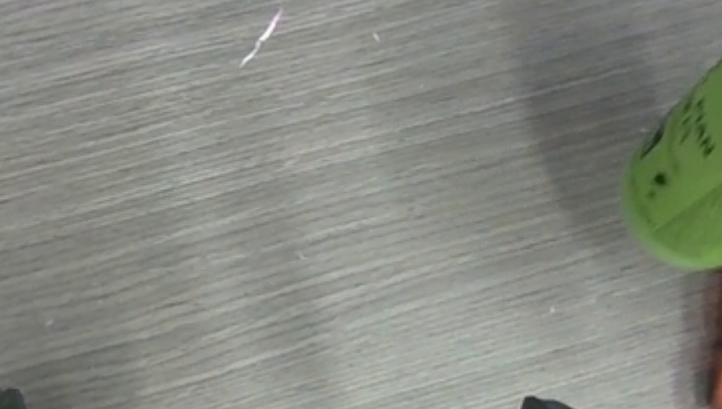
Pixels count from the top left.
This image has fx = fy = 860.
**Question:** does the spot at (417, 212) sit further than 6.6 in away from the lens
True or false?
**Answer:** true

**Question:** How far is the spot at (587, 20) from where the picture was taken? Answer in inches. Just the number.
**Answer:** 13.6

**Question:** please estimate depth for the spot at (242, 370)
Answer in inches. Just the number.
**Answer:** 12.0

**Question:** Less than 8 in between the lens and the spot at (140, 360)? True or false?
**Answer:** false

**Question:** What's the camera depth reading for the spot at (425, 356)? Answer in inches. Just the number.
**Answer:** 12.5

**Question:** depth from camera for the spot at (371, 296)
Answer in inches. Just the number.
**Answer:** 12.5

